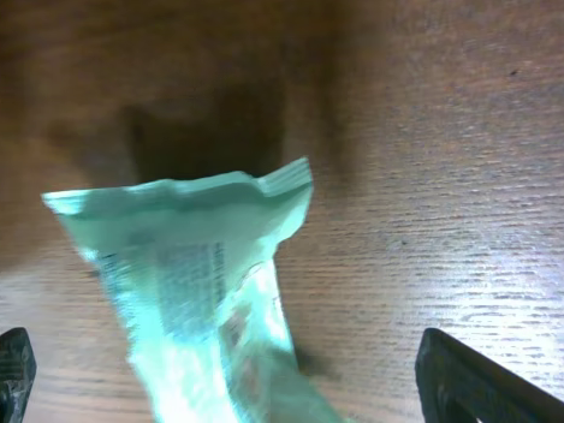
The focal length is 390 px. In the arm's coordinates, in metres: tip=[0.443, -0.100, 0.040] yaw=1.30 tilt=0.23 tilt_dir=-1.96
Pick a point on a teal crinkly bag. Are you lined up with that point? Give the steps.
Teal crinkly bag: pixel (179, 238)
Spot straight below the gripper: (233, 330)
Error right in the picture ≈ -0.017 m
Error up in the picture ≈ 0.020 m
Picture right, in the arm's axes = (cos(yaw), sin(yaw)) = (cos(1.30), sin(1.30)) = (0.267, 0.964)
Picture up, in the arm's axes = (-sin(yaw), cos(yaw)) = (-0.964, 0.267)
Move = error right × picture right + error up × picture up = -0.017 × (0.267, 0.964) + 0.020 × (-0.964, 0.267) = (-0.024, -0.011) m
New position = tip + move = (0.443, -0.100) + (-0.024, -0.011) = (0.419, -0.111) m
Length of the move = √((-0.024)² + (-0.011)²) = 0.026 m
Lined up (within 0.02 m)? 0.026 ≥ 0.02, so no
